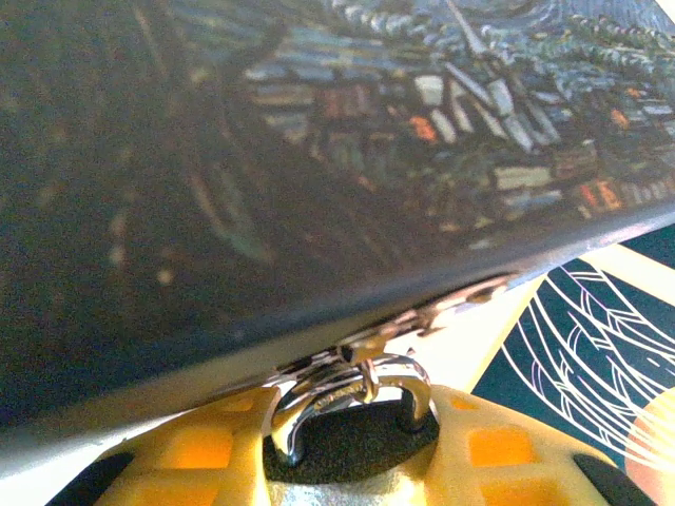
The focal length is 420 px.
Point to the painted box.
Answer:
(265, 158)

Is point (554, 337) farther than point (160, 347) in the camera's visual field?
Yes

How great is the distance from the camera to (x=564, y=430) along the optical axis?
0.611m

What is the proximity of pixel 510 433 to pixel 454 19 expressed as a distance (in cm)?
7.8

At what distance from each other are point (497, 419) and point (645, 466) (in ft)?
2.181

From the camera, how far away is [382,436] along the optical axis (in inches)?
3.19

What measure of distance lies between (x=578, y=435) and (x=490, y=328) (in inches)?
7.53

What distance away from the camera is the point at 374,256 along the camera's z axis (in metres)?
0.061

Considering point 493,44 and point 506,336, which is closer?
point 493,44

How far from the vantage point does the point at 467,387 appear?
27.22 inches

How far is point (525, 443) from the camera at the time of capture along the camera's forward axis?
7.0 cm

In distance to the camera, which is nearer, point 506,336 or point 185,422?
point 185,422

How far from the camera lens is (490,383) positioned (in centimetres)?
67.7

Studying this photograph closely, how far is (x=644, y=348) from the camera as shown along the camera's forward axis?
0.559 m

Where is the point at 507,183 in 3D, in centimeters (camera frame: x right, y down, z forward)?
(3.1, -1.3, 7.4)

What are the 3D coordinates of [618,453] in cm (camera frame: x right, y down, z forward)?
(39.1, 27.4, 57.1)

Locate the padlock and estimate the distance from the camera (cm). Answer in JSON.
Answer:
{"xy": [338, 448], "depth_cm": 7.8}

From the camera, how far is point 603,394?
584 mm

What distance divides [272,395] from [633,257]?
0.643 metres
